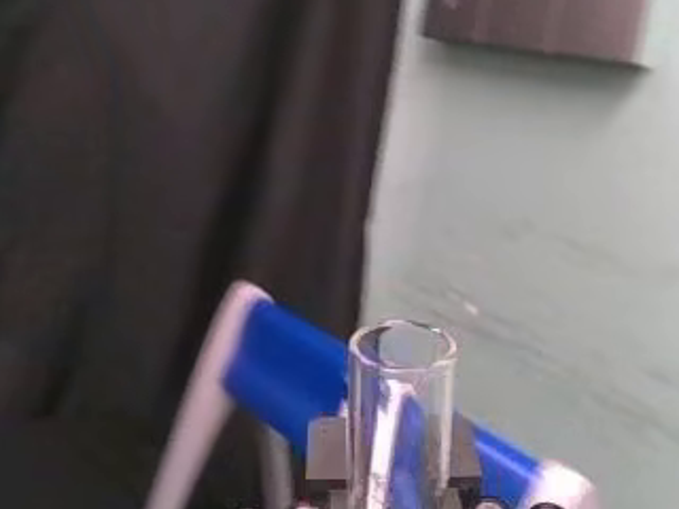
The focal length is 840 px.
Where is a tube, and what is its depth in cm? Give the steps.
Pixel: (399, 395)
Edges: (351, 466), (448, 466)
Apparent size = 448 - 351 = 97 px
Physical size ~ 1.6 cm
Depth = focal length * physical size / apparent size = 840 * 1.6 / 97 = 13.9 cm
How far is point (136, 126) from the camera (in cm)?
87.4
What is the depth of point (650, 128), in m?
0.779
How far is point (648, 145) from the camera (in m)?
0.782
